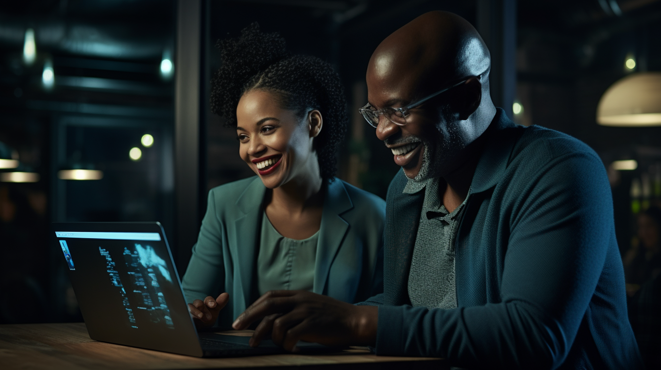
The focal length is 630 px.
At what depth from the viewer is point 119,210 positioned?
31.1ft

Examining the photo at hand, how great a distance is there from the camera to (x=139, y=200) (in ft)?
31.9

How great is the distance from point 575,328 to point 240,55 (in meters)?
1.39

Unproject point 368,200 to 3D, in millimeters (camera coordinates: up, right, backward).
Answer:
(-50, 123, -2019)

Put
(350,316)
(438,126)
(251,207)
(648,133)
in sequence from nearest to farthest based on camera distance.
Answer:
1. (350,316)
2. (438,126)
3. (251,207)
4. (648,133)

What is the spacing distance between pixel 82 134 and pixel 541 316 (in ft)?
30.9

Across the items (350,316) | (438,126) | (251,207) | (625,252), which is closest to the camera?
(350,316)

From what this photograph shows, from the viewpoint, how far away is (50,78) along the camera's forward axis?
7090mm

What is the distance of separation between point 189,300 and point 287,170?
473 millimetres

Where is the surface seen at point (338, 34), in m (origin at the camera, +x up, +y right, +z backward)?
(1.70, 0.09, -7.15)

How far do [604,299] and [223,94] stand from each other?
4.51ft

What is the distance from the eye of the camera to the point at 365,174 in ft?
19.9

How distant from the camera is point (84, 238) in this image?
1293 mm

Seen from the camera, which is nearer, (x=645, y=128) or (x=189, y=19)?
(x=189, y=19)

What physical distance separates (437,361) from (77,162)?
7388 millimetres

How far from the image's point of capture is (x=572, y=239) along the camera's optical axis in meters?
1.17

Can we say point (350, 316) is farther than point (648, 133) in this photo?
No

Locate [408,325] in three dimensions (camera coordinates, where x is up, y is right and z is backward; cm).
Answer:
(-25, 14, -115)

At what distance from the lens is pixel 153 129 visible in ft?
32.9

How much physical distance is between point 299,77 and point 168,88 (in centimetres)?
793

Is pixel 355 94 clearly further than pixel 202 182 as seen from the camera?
Yes

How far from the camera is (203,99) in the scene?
2.04 m

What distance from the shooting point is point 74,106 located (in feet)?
30.5
